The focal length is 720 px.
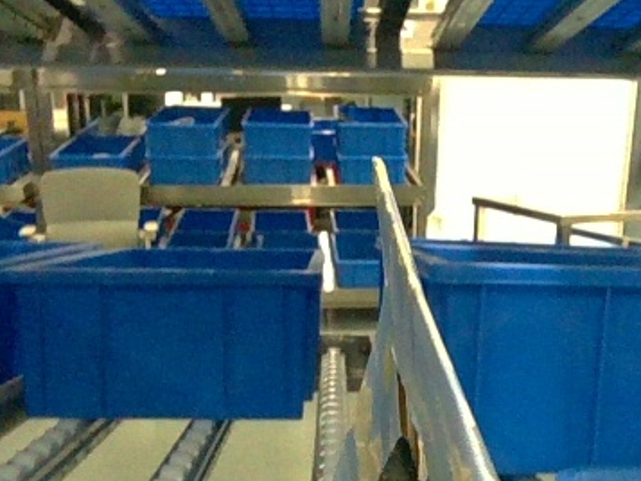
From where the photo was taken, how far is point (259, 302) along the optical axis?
2.632 ft

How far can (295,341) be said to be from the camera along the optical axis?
810mm

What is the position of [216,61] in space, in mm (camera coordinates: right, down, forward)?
(-159, -274, 1149)

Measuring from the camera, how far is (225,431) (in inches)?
32.98

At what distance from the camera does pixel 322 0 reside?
2.982ft

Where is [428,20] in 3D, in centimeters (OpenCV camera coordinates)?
(15.7, -31.6, 106.0)

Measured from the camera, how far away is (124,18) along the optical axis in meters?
0.993

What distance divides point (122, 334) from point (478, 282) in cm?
43.1

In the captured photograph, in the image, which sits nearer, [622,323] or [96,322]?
[622,323]

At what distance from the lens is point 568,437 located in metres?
0.566

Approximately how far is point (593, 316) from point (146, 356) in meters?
0.485

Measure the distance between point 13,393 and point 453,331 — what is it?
517mm

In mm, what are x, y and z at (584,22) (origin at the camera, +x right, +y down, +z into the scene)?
(346, -285, 949)

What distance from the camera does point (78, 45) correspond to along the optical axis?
1.141 meters

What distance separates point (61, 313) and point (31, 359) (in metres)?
0.065

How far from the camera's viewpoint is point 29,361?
2.675 ft

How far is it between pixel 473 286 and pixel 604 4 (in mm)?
523

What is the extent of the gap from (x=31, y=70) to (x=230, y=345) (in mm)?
625

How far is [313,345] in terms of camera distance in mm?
829
